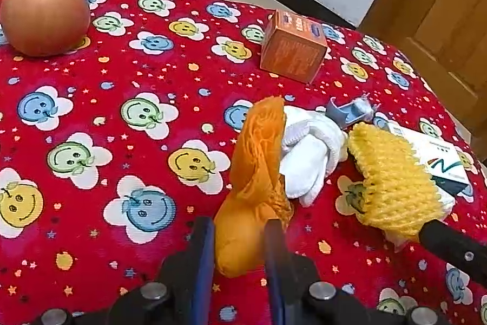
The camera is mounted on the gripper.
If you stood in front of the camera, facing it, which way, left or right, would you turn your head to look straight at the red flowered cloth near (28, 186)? right
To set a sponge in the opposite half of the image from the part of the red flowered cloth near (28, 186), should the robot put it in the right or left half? right
